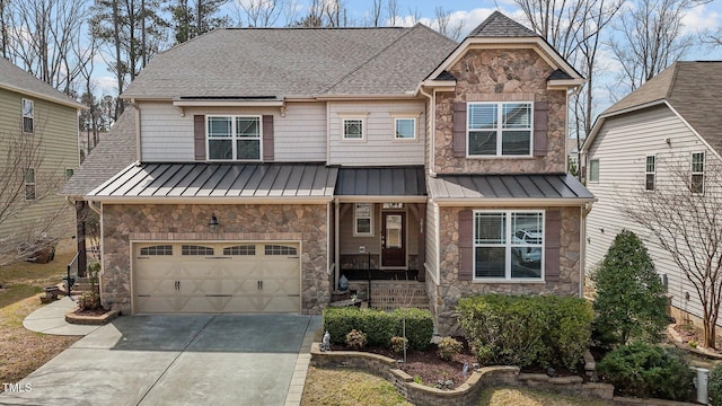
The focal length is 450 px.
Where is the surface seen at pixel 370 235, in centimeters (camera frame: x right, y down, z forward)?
(31, 104, 1445)

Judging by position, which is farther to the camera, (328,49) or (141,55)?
(141,55)

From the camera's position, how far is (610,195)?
55.0 ft

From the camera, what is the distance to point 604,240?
1723 cm

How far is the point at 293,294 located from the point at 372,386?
4591 millimetres

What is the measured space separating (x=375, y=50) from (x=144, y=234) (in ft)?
31.4

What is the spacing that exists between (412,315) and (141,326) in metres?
6.73

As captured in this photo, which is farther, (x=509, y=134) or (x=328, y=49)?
(x=328, y=49)

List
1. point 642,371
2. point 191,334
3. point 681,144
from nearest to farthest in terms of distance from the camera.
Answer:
point 642,371
point 191,334
point 681,144

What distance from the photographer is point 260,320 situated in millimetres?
11516

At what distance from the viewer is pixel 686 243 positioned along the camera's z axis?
1163cm

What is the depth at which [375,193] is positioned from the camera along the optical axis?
1238cm

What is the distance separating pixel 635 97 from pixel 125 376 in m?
17.1

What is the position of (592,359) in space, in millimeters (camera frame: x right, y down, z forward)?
(4633, 3123, 8906)

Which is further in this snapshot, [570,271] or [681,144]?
[681,144]

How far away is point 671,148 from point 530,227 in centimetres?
615

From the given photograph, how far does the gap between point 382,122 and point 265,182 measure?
3.90 m

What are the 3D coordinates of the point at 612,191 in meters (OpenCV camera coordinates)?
(9.42, -0.44, 16.72)

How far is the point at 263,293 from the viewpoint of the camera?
1207 cm

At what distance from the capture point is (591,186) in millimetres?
18531

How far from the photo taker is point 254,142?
13.5 m

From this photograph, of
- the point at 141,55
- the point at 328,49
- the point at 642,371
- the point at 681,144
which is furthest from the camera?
the point at 141,55

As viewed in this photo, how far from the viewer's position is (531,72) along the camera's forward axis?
11.3 m
